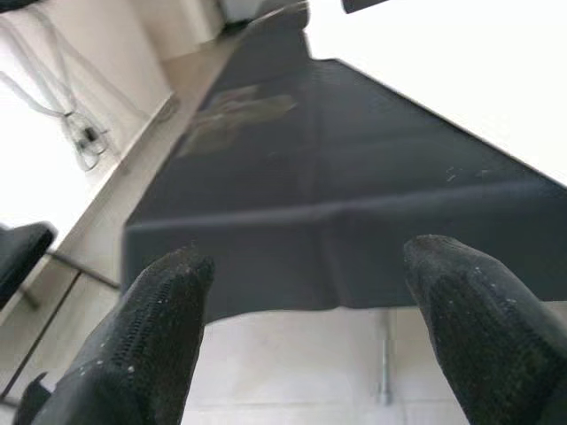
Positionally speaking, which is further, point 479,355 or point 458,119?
point 458,119

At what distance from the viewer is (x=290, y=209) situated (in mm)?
270

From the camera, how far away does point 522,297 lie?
0.066 metres

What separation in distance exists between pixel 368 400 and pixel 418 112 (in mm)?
722

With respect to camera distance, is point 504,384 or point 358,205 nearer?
point 504,384

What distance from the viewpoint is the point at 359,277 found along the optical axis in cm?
28.2

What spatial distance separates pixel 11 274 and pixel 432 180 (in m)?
1.053

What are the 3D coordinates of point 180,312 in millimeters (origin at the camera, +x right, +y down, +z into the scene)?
(-22, 21, 74)

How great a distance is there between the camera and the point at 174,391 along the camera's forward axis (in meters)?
0.070

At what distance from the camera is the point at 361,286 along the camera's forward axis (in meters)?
0.288

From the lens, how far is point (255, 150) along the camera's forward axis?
1.107ft

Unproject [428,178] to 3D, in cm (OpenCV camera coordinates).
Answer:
(10.1, -2.4, 25.9)

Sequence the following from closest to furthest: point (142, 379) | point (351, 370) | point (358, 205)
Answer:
point (142, 379)
point (358, 205)
point (351, 370)

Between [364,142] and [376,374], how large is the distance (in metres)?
0.723

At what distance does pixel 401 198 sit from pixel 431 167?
0.037m

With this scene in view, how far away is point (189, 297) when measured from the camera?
0.261 feet

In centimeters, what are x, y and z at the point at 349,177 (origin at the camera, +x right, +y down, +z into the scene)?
(4.8, -2.7, 28.0)

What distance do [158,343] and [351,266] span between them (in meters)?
0.224

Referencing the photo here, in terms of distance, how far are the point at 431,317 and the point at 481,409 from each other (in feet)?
0.066

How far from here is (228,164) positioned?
332mm

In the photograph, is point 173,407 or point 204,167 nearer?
point 173,407

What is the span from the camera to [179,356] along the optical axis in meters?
0.073

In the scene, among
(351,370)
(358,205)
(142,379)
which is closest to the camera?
(142,379)
